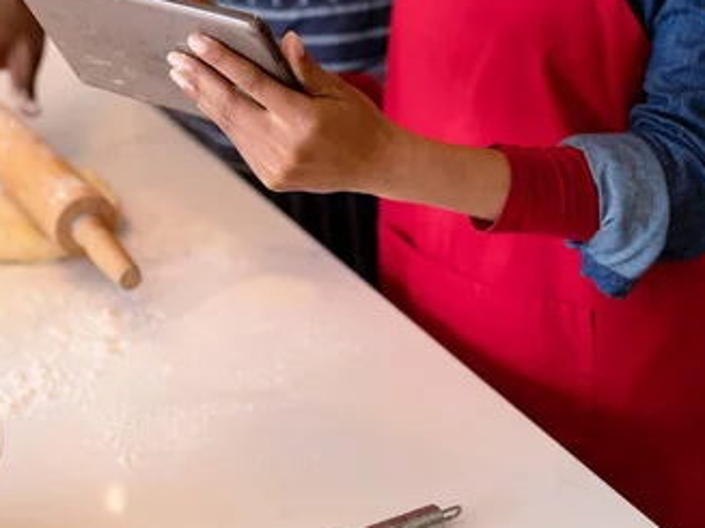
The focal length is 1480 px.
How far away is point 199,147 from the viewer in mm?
1363

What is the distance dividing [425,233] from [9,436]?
0.39 meters

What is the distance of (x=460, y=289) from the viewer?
1174mm

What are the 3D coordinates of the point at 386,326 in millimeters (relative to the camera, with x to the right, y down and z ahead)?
(25, 46, 1089)

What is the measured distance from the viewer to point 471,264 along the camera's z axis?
3.83 ft

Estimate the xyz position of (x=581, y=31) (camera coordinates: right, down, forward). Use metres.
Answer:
(0.16, -0.17, 1.07)

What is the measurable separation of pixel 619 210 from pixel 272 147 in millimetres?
235

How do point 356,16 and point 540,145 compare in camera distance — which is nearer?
point 540,145

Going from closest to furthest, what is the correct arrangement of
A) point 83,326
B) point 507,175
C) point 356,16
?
point 507,175 < point 83,326 < point 356,16

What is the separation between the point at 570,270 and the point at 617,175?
0.64ft

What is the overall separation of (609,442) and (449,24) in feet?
1.14

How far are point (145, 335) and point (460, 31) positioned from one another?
335 millimetres

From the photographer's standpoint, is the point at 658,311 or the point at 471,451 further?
the point at 658,311

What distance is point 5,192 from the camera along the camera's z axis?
1221mm

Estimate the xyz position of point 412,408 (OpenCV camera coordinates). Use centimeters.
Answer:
(4, 10, 99)

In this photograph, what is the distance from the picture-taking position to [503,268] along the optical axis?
1145 mm

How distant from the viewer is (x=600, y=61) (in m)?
1.07

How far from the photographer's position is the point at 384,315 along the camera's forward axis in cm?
110

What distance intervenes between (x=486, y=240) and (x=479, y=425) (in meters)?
0.21

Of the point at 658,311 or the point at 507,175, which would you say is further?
the point at 658,311

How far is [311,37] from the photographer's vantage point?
135 centimetres

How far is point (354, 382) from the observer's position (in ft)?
3.35

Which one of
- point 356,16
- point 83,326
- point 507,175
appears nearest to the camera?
point 507,175
